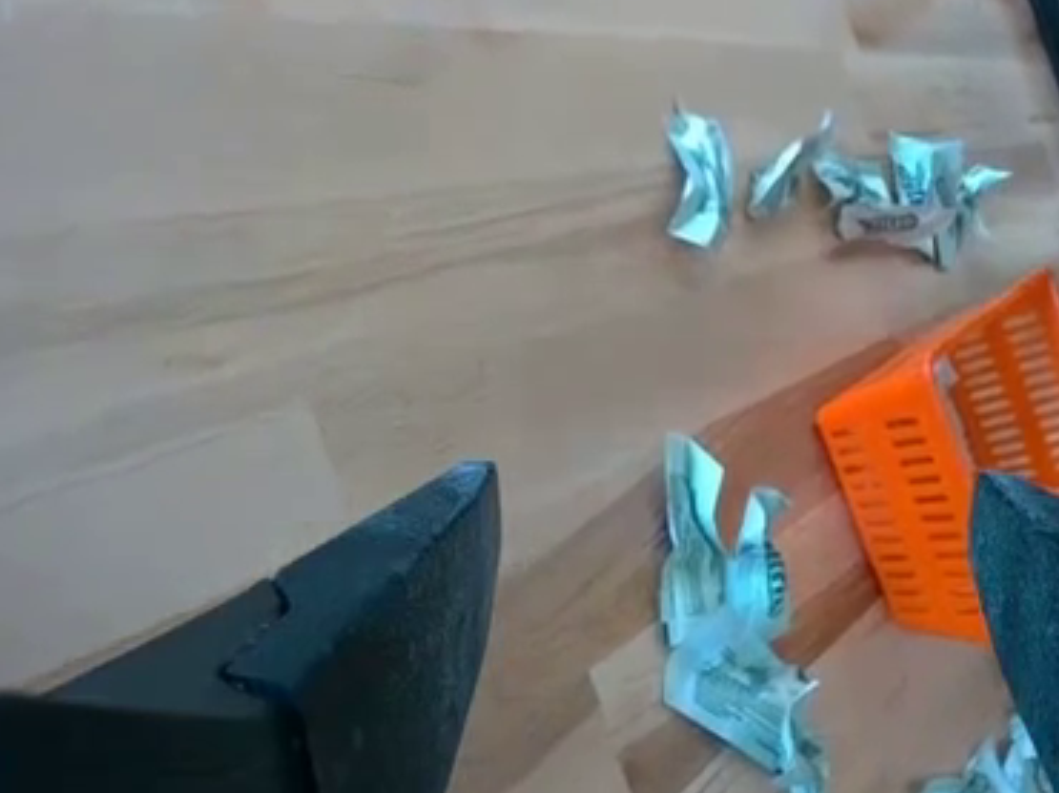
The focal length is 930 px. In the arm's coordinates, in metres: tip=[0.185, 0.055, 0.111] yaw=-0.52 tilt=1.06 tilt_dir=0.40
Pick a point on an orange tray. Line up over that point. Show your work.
Orange tray: pixel (980, 405)
Going straight down, the gripper lands at: (261, 625)
Offset right in the picture ≈ 0.316 m
Offset up in the picture ≈ 0.130 m
Picture right, in the arm's axes = (cos(yaw), sin(yaw)) = (cos(-0.52), sin(-0.52)) = (0.868, -0.497)
Picture up, in the arm's axes = (-sin(yaw), cos(yaw)) = (0.497, 0.868)
Move = offset right × picture right + offset up × picture up = 0.316 × (0.868, -0.497) + 0.130 × (0.497, 0.868) = (0.339, -0.044) m
Target = tip + move = (0.185, 0.055) + (0.339, -0.044) = (0.524, 0.011) m
Distance to move = √(0.339² + (-0.044)²) = 0.342 m
Already lined up (within 0.02 m)? 0.342 ≥ 0.02, so no
